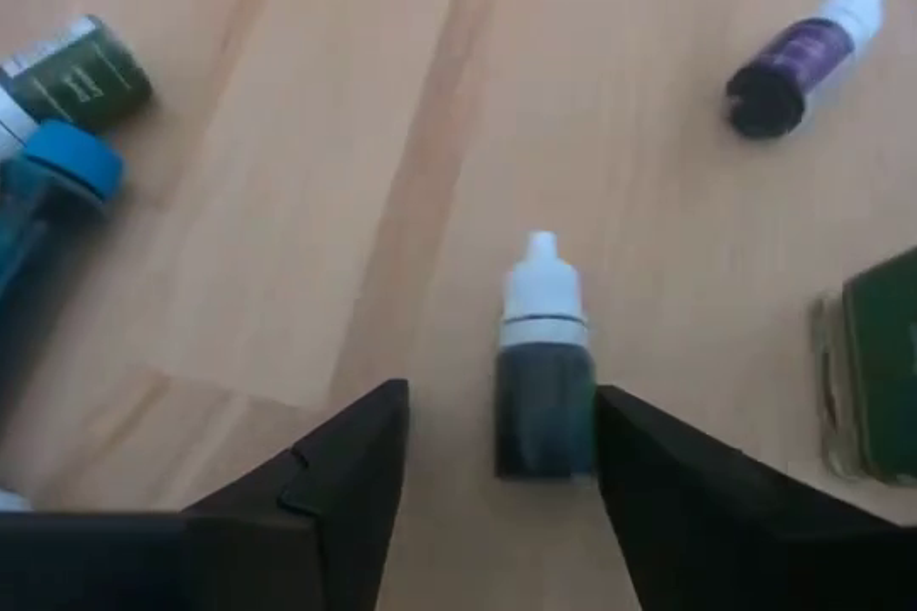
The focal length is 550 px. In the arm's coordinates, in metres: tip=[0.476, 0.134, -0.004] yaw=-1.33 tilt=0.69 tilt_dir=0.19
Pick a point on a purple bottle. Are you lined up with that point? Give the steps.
Purple bottle: pixel (793, 70)
Going straight down, the gripper lands at: (511, 401)
Error right in the image: about 0.062 m
Error up in the image: about 0.070 m
Image right, in the arm's axes = (cos(yaw), sin(yaw)) = (cos(-1.33), sin(-1.33)) = (0.238, -0.971)
Image up, in the arm's axes = (-sin(yaw), cos(yaw)) = (0.971, 0.238)
Move = error right * image right + error up * image up = 0.062 * (0.238, -0.971) + 0.070 * (0.971, 0.238) = (0.083, -0.044) m
Goal = tip + move = (0.476, 0.134) + (0.083, -0.044) = (0.559, 0.090) m
Length of the move = sqrt(0.083^2 + (-0.044)^2) = 0.094 m
Lined up (within 0.02 m)? 0.094 >= 0.02, so no
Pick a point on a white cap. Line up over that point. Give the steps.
White cap: pixel (544, 296)
Going straight down, the gripper lands at: (511, 401)
Error right in the image: about 0.005 m
Error up in the image: about 0.018 m
Image right, in the arm's axes = (cos(yaw), sin(yaw)) = (cos(-1.33), sin(-1.33)) = (0.238, -0.971)
Image up, in the arm's axes = (-sin(yaw), cos(yaw)) = (0.971, 0.238)
Move = error right * image right + error up * image up = 0.005 * (0.238, -0.971) + 0.018 * (0.971, 0.238) = (0.019, -0.001) m
Goal = tip + move = (0.476, 0.134) + (0.019, -0.001) = (0.495, 0.133) m
Length of the move = sqrt(0.019^2 + (-0.001)^2) = 0.019 m
Lined up to begin with (within 0.02 m)? 0.019 < 0.02, so yes
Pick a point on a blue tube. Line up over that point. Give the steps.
Blue tube: pixel (4, 280)
Going straight down, the gripper lands at: (511, 401)
Error right in the image: about -0.096 m
Error up in the image: about 0.019 m
Image right, in the arm's axes = (cos(yaw), sin(yaw)) = (cos(-1.33), sin(-1.33)) = (0.238, -0.971)
Image up, in the arm's axes = (-sin(yaw), cos(yaw)) = (0.971, 0.238)
Move = error right * image right + error up * image up = -0.096 * (0.238, -0.971) + 0.019 * (0.971, 0.238) = (-0.004, 0.098) m
Goal = tip + move = (0.476, 0.134) + (-0.004, 0.098) = (0.472, 0.232) m
Length of the move = sqrt((-0.004)^2 + 0.098^2) = 0.098 m
Lined up to begin with (within 0.02 m)? 0.098 >= 0.02, so no
